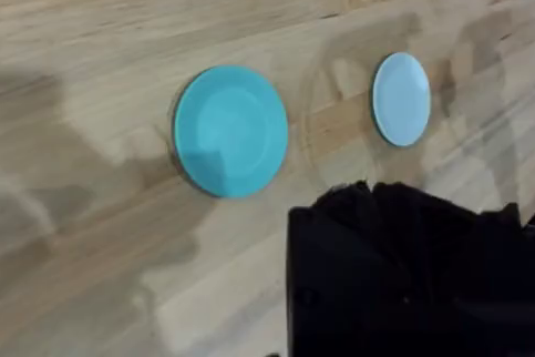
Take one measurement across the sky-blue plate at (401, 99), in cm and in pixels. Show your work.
Real size ≈ 11.4 cm
Edge pixels: (401, 52), (401, 145)
Size in the image = 145 - 52 = 93 px
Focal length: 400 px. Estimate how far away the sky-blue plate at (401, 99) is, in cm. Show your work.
Distance = focal length * real size / size in the image = 400 * 11.4 / 93 = 49.0 cm
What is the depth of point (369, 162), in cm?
47.7
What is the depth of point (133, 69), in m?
0.309
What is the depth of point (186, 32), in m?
0.334
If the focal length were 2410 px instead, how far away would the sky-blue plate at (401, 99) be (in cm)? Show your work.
Distance = focal length * real size / size in the image = 2410 * 11.4 / 93 = 295.4 cm
